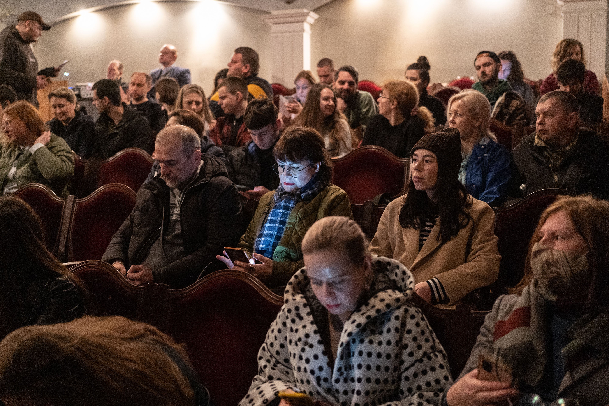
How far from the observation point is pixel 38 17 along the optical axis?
19.4 ft

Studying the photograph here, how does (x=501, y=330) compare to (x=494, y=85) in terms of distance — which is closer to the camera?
(x=501, y=330)

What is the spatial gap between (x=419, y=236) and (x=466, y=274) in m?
0.23

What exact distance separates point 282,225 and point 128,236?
33.9 inches

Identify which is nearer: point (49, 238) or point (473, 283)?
point (473, 283)

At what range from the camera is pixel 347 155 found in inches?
143

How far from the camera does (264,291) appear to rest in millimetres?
1884

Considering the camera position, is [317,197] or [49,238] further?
[49,238]

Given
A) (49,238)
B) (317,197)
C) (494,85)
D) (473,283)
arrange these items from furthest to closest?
1. (494,85)
2. (49,238)
3. (317,197)
4. (473,283)

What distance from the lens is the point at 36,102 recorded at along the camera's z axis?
21.2 feet

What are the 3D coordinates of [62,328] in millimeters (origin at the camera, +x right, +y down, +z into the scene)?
(-441, 229, 1073)

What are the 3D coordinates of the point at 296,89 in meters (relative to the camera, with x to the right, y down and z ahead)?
(-0.09, -1.18, 6.12)

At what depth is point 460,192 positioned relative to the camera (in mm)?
2201

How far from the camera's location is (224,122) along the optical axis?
14.4 ft

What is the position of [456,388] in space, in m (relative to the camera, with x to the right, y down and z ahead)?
(0.35, 0.43, 1.36)

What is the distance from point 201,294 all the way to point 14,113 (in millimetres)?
2547

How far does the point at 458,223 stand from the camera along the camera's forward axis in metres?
2.15

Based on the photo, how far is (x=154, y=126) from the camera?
17.1 ft

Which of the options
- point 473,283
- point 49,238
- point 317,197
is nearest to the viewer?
point 473,283

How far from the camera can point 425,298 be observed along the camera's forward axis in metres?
2.02

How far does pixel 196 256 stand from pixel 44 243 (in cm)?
84

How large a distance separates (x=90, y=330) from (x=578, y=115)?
2602 mm

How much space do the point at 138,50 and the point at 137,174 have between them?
6828 mm
